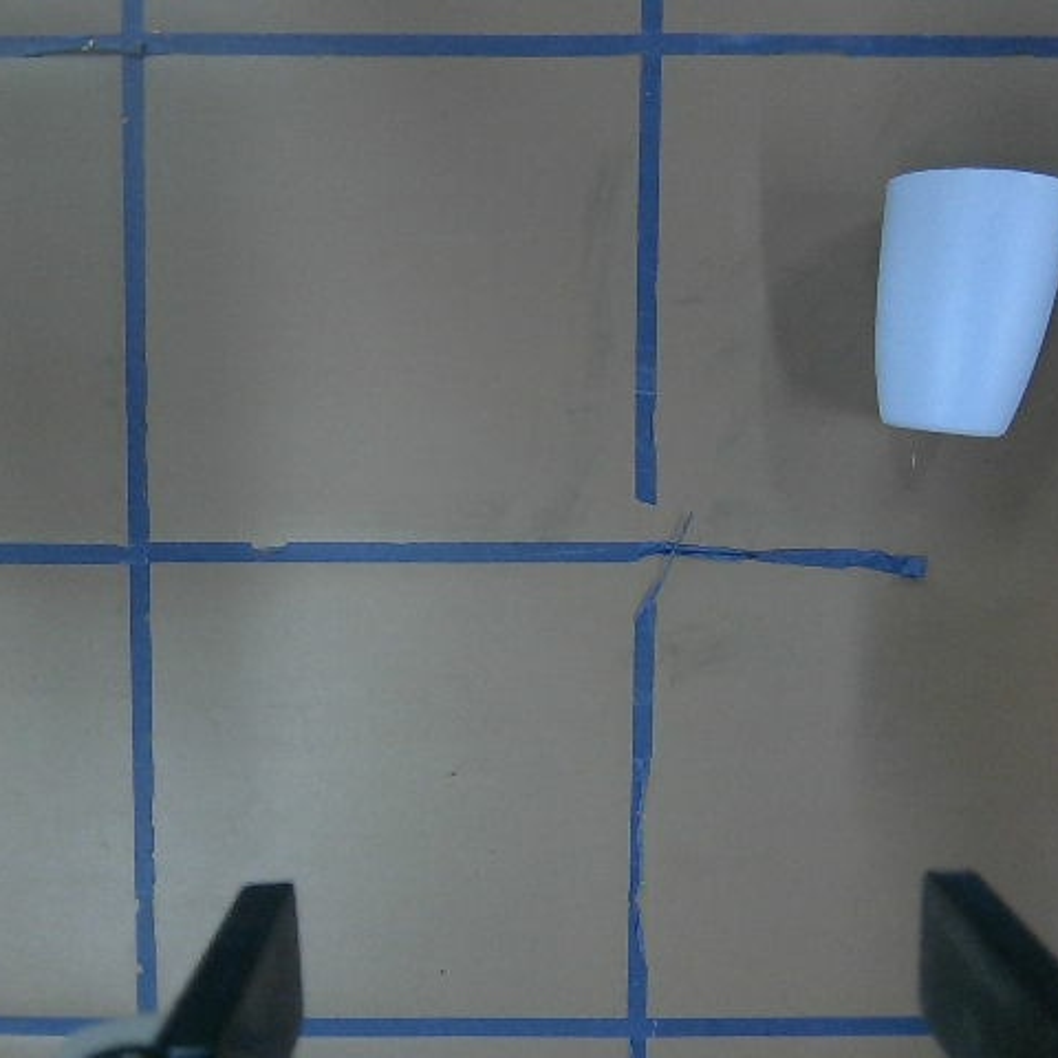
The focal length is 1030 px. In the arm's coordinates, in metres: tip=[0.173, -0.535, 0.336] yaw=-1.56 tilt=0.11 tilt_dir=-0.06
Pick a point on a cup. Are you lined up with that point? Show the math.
Cup: pixel (975, 241)
Going straight down, the gripper lands at: (550, 642)
Offset right in the picture: about 0.180 m
Offset up in the picture: about 0.172 m
Picture right, in the arm's axes = (cos(yaw), sin(yaw)) = (cos(-1.56), sin(-1.56)) = (0.011, -1.000)
Picture up, in the arm's axes = (-sin(yaw), cos(yaw)) = (1.000, 0.011)
Move = offset right * picture right + offset up * picture up = 0.180 * (0.011, -1.000) + 0.172 * (1.000, 0.011) = (0.174, -0.178) m
Goal = tip + move = (0.173, -0.535) + (0.174, -0.178) = (0.347, -0.713) m
Length of the move = sqrt(0.174^2 + (-0.178)^2) = 0.249 m
Lined up (within 0.02 m)? 0.249 >= 0.02, so no
